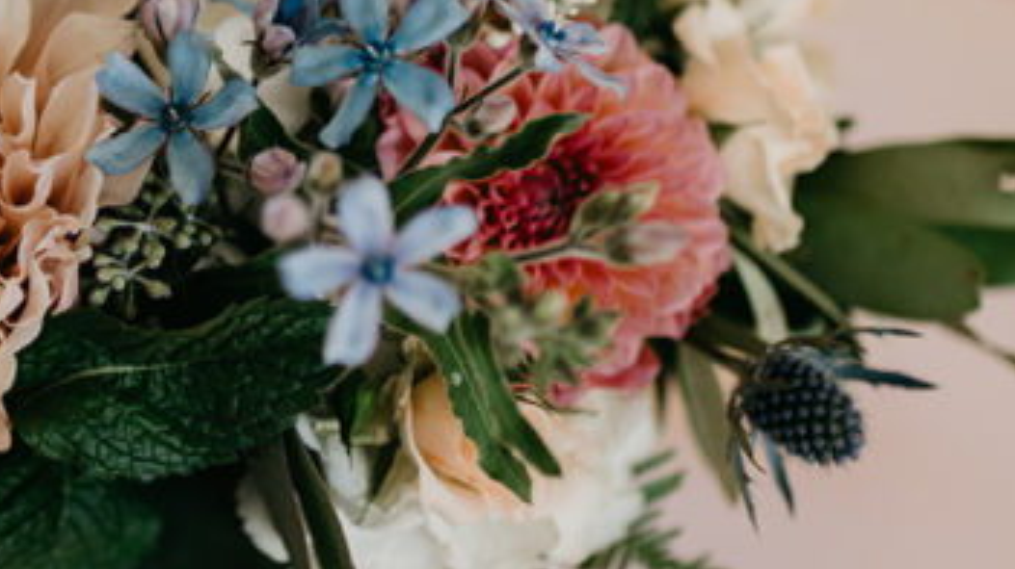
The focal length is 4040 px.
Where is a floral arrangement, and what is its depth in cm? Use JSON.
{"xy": [200, 148], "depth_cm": 72.4}
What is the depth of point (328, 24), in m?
0.734
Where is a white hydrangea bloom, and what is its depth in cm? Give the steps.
Position in the image: (475, 515)
Edges: (255, 544), (654, 446)
Span in the image = √((654 - 255)² + (544 - 446)²) = 411 px
Physical span ≈ 7.8 cm
Depth = focal length · physical span / span in the image = 4040 · 7.8 / 411 = 76.7 cm
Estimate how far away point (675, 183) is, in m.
0.748
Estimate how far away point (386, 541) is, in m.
0.769
